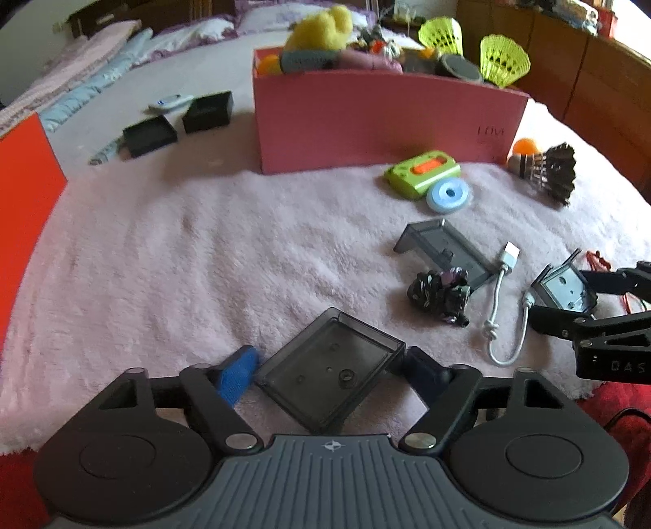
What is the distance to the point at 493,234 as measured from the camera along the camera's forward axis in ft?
0.706

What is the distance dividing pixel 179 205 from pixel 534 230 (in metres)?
0.304

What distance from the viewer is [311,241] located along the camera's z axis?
0.664ft

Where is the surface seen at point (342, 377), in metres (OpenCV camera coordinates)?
(0.004, 0.045, 0.135)

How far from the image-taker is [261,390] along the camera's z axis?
0.442 feet

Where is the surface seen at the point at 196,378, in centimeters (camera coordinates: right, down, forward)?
(-4.4, 3.2, 8.8)

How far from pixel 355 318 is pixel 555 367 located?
0.438 feet

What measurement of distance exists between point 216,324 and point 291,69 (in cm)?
17.5

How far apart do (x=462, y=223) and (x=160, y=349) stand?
228 millimetres

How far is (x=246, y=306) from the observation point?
6.69 inches

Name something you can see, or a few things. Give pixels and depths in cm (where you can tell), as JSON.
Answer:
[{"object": "pink box", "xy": [387, 118], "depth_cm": 23.3}, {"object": "red panel", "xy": [20, 175]}, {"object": "remote", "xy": [169, 102], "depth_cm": 38.7}, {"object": "smoky plastic tray", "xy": [330, 374], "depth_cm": 13.6}]

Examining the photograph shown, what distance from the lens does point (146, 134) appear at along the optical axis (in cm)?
30.1

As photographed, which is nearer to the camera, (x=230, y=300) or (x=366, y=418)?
(x=366, y=418)

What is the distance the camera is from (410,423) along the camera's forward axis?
0.133 m

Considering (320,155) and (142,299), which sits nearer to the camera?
(142,299)

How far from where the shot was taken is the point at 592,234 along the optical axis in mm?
228

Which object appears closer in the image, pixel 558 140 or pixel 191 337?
pixel 191 337

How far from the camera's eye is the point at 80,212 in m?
0.227
